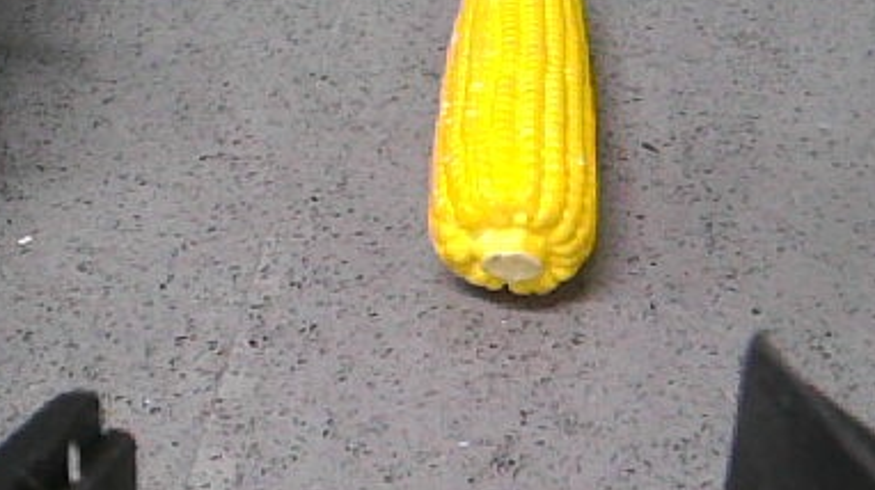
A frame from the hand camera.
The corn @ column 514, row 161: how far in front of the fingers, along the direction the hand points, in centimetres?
Roughly 21.3cm.

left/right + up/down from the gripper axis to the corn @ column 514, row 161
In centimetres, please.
2.8cm to the right, 4.7cm down.

